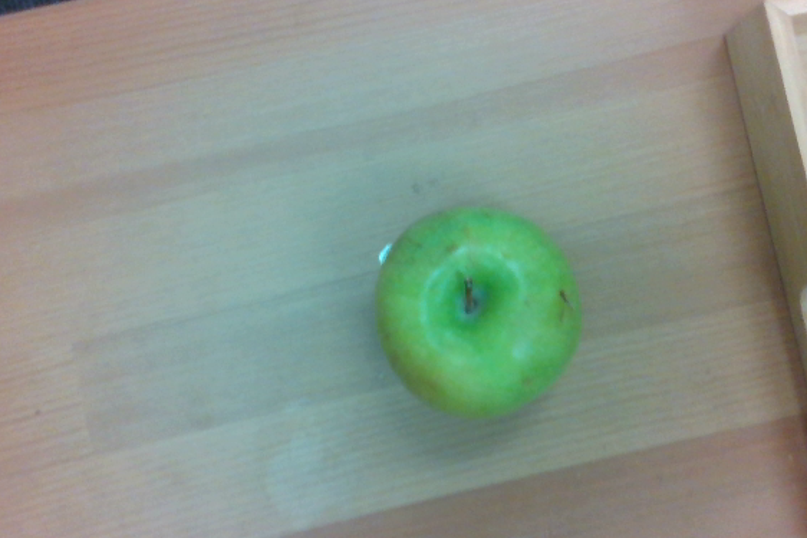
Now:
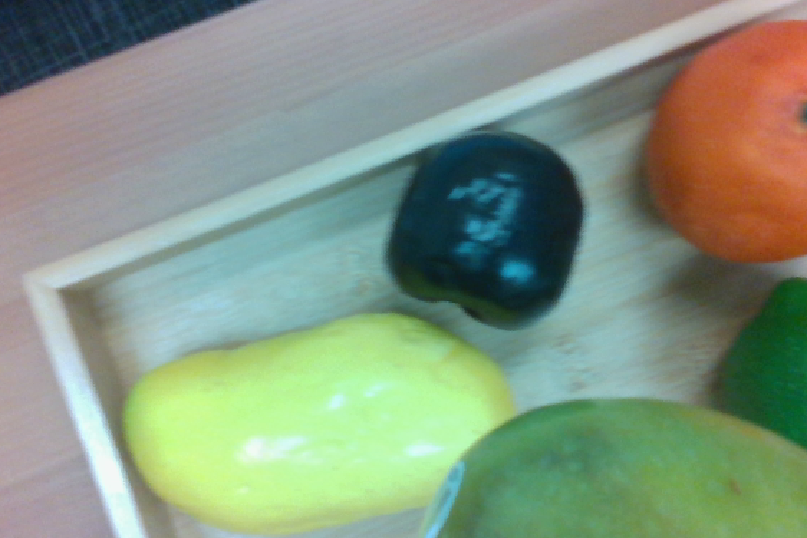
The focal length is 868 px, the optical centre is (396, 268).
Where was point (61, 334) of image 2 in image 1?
[794, 60]
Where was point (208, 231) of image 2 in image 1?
out of view
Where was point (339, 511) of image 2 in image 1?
out of view
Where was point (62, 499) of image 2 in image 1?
[716, 220]
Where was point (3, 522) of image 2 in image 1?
[665, 229]
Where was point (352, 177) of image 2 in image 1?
out of view
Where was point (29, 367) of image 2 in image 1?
[705, 105]
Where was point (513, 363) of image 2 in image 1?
out of view
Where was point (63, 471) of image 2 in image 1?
[720, 196]
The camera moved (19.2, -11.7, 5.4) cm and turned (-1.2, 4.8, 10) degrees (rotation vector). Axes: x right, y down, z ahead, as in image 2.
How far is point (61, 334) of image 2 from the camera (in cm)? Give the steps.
In image 1: (794, 60)
Lens distortion: small
Without the rotation = (794, 60) rotated by (1.2, -4.8, -10) degrees = (669, -10)
Parallax in x = 669 - 61 = 608 px
Pixels from centre = 669 - 396 = 273 px
Depth = (focal length · move right - pixels from centre · move ahead) / parallax = (868 · 19.2 - 273 · 5.4) / 608 = (16665.6 - 1474.2) / 608 = 15191.4 / 608 = 25.0 cm
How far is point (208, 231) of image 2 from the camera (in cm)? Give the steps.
In image 1: out of view, so can't triangulate
Estimated depth ≈ 27.0 cm
